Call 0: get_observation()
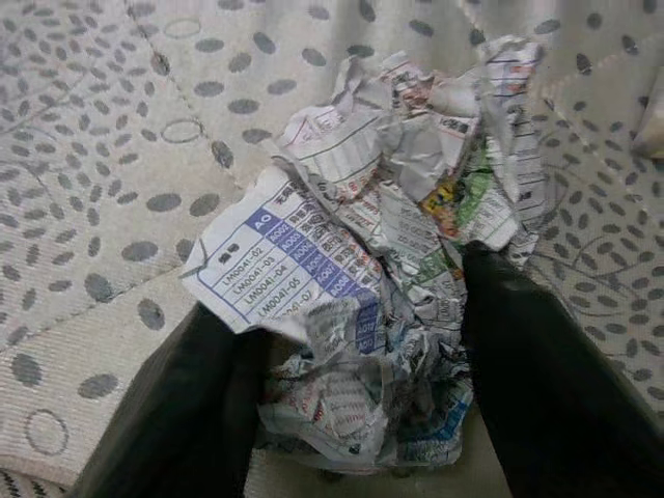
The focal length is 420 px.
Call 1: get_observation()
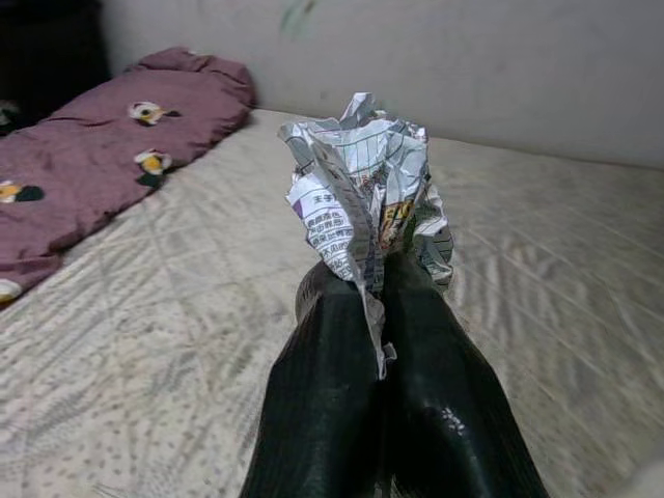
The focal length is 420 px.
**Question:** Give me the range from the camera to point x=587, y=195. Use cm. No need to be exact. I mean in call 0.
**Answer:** about 12 cm

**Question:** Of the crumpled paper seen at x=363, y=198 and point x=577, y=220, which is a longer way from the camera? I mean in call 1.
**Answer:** point x=577, y=220

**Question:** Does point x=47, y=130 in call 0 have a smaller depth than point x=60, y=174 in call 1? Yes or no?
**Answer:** yes

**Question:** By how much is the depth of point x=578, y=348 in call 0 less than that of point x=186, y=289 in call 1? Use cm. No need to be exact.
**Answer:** 61 cm

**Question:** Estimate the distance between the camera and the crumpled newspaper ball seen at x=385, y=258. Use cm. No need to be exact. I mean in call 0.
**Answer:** about 8 cm

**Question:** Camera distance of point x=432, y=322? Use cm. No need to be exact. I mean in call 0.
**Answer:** about 8 cm

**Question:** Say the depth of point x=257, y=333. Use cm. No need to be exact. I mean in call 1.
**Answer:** about 60 cm

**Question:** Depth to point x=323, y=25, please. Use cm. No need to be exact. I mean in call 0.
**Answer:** about 13 cm

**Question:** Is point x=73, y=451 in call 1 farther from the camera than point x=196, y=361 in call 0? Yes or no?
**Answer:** yes

